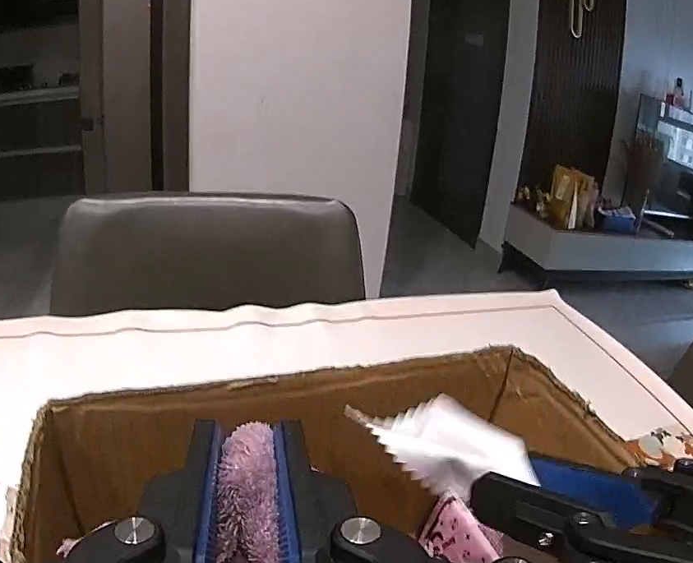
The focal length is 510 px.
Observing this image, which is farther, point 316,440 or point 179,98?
point 179,98

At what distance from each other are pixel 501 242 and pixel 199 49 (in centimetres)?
201.8

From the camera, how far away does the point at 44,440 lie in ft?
0.52

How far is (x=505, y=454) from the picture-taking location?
0.544 ft

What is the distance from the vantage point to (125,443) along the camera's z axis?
7.33 inches

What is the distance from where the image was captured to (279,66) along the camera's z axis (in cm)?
120.8

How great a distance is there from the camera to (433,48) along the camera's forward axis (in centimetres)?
320.1

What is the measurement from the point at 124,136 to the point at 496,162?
2.04 meters

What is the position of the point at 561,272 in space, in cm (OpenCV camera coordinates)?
(107.4, -5.4, 234.9)

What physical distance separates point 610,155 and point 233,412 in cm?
302.9

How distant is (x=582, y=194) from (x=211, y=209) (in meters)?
2.17

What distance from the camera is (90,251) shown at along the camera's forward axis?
0.52m

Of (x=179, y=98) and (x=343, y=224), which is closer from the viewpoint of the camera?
(x=343, y=224)

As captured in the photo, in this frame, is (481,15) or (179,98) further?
(481,15)

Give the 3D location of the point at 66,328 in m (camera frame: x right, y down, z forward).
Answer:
(-0.290, 0.048, 0.467)

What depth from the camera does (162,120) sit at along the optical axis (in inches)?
46.72

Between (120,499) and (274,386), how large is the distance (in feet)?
0.29

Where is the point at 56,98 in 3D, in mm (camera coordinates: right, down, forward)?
(-1690, -1145, 2539)

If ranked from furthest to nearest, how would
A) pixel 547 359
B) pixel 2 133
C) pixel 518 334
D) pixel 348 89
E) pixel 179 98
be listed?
pixel 2 133 > pixel 348 89 > pixel 179 98 > pixel 518 334 > pixel 547 359

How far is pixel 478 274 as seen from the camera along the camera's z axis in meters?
2.62

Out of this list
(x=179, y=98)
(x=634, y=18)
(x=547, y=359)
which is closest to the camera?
(x=547, y=359)

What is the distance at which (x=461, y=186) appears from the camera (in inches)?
121.71

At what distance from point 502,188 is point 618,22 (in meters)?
1.23
